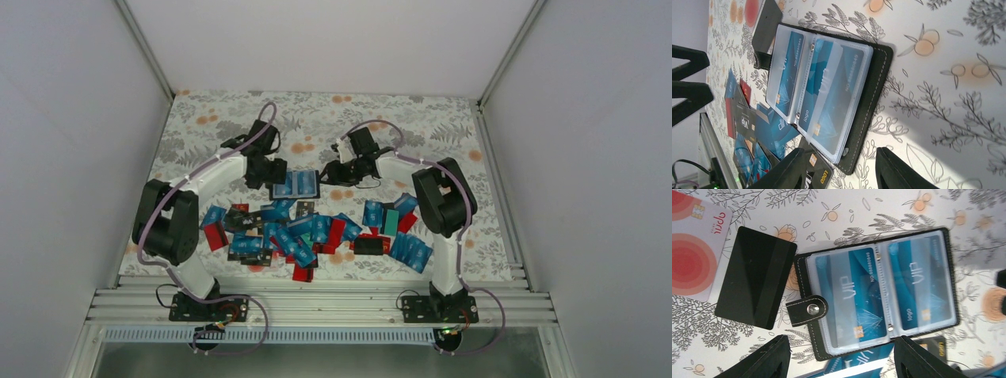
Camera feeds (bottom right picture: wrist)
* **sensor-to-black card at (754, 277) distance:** 156 mm
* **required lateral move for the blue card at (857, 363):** right
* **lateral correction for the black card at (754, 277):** left
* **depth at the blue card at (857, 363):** 173 mm
